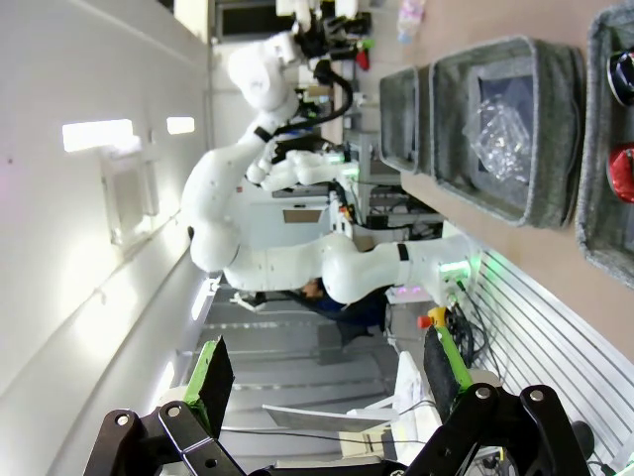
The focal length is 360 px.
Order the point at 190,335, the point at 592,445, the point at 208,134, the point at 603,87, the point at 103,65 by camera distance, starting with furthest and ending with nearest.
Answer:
1. the point at 208,134
2. the point at 190,335
3. the point at 103,65
4. the point at 592,445
5. the point at 603,87

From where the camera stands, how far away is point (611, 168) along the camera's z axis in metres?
0.227

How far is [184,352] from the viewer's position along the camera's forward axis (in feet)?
11.689

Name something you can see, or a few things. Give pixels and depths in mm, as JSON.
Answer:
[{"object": "baskets", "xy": [555, 128], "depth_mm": 315}]

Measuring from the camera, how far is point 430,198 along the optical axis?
821 mm

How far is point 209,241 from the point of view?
78.2cm

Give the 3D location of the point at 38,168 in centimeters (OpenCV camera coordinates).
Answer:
(-153.9, -43.5, 158.1)

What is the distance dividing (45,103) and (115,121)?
2.812ft

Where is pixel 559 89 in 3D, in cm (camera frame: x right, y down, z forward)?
(26.1, -16.6, 29.9)

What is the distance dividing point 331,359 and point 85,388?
8.991ft

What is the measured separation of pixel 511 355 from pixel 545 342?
0.132m

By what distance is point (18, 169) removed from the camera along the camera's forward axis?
141.1 cm

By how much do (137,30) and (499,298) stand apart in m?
3.331

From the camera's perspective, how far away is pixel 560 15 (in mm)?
302

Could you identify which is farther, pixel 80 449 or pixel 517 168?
pixel 80 449

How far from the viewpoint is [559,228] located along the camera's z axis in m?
0.383

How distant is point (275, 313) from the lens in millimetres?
4412

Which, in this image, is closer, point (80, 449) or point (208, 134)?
point (80, 449)
